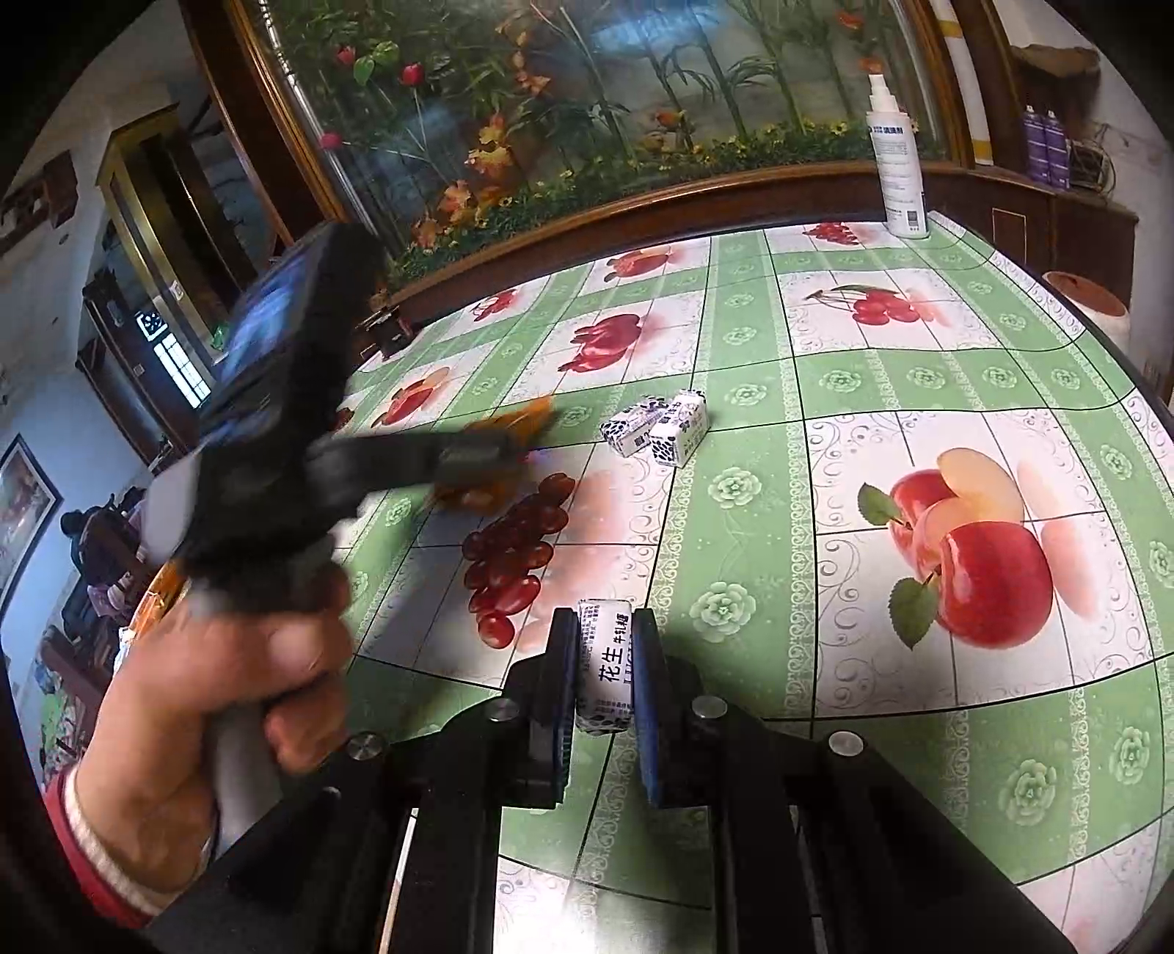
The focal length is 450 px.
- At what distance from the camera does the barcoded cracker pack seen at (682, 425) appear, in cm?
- roughly 19.1 cm
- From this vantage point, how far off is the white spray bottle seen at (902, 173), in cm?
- roughly 25.9 cm
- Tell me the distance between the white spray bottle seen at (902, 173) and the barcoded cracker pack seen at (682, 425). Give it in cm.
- roughly 37.2 cm
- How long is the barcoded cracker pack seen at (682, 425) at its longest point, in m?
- roughly 0.038 m
